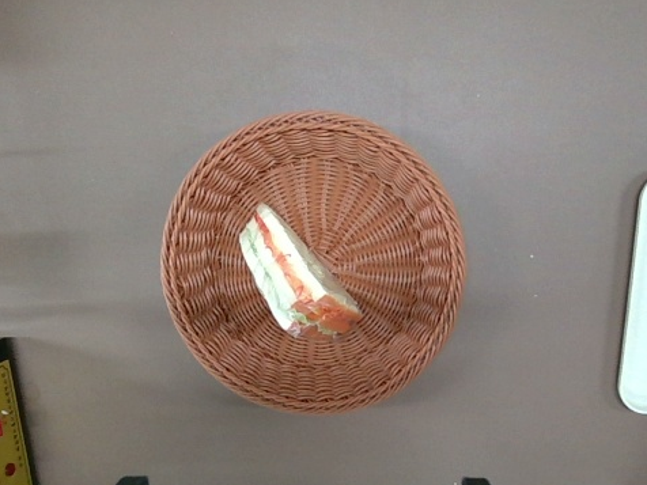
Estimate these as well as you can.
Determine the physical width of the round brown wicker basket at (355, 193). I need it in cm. 28.9
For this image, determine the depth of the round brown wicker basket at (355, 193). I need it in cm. 53.2
